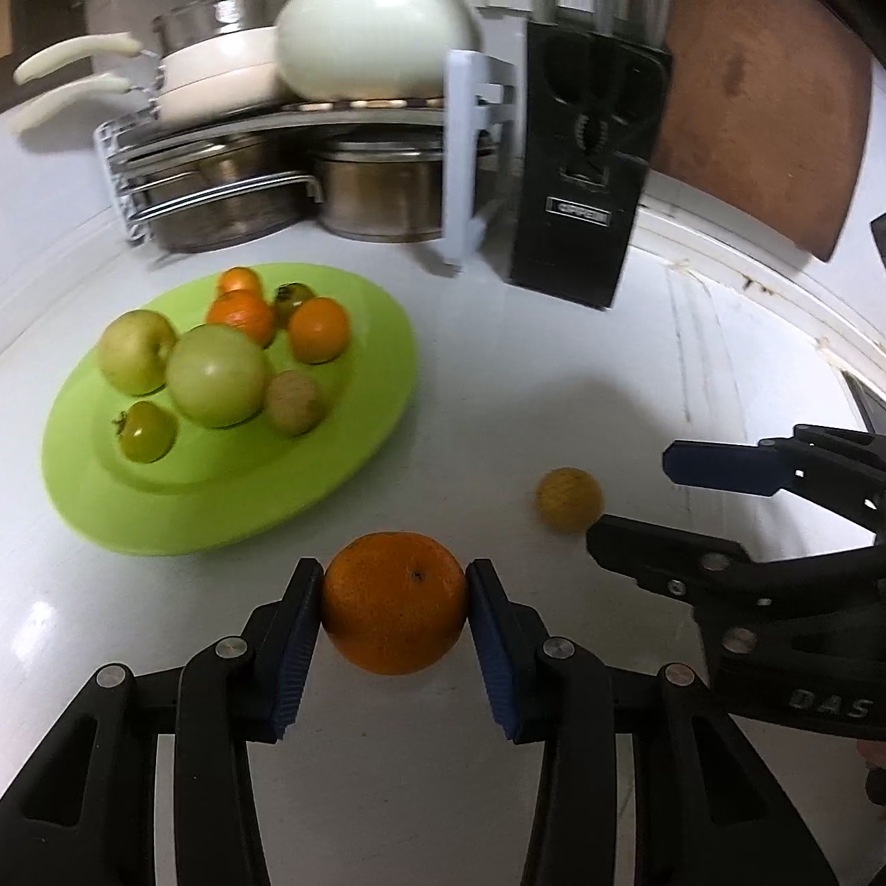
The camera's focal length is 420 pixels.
If the image were flipped so that up becomes down, which side of the black knife block at (x=574, y=142) would the orange at (x=392, y=589) be on, right or left?
1: left
2: right
=> 1
Were the two exactly the same model, which would appear bigger in this gripper's view, the black knife block at (x=574, y=142) or the orange at (x=392, y=589)?
1: the black knife block
2: the orange
=> 2
From the camera, which is not to the left of the other, the black knife block at (x=574, y=142) or the orange at (x=392, y=589)?
1: the black knife block
2: the orange
=> 1
Does dragging the green plate at (x=226, y=484) rightward take it away from the middle of the image?
1: yes
2: no
=> 2
